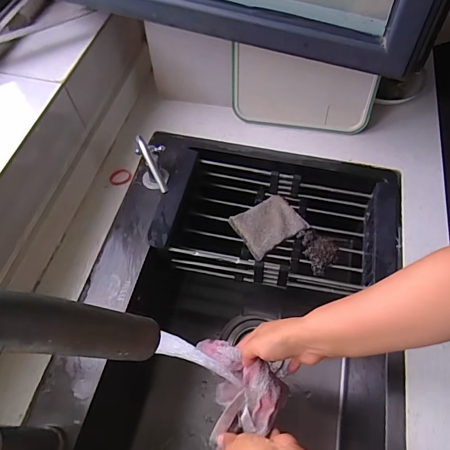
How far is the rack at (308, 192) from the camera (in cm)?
65.9
